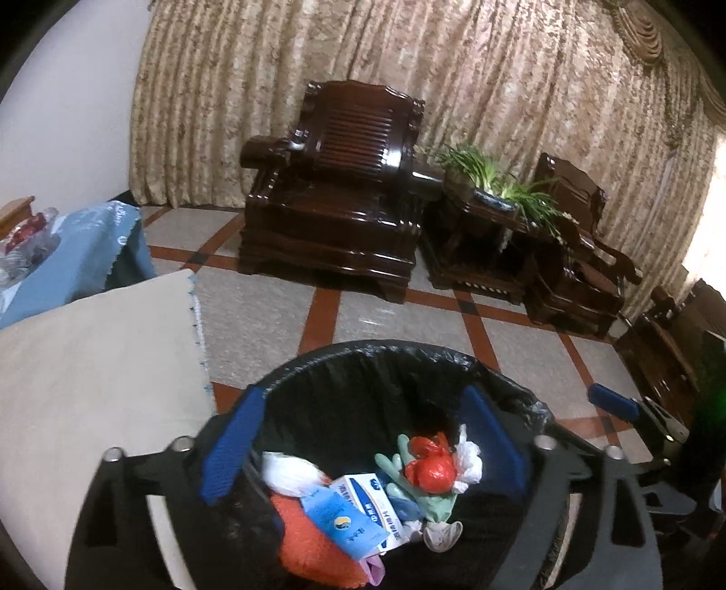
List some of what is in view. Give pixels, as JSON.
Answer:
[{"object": "desk", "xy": [91, 363]}]

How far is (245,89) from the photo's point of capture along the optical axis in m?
1.305

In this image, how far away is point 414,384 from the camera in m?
0.321

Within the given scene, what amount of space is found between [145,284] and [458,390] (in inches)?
19.40

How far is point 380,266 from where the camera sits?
1.173 meters

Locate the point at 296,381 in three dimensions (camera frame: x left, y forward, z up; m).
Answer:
(0.065, 0.263, -0.071)

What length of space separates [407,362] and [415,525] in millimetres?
207

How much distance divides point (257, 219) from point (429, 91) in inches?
51.82

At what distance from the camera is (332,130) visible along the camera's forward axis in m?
1.346

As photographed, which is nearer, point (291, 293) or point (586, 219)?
point (291, 293)

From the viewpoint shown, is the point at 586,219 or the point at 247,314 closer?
the point at 247,314

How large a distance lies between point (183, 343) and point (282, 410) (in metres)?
0.165

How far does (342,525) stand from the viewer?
0.730 feet

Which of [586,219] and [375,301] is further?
[586,219]

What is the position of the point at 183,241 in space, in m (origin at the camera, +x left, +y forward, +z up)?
(1.057, 1.362, 0.397)

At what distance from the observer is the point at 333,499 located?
25.5cm

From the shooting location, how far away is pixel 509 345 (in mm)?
1198

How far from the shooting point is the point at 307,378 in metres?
0.273
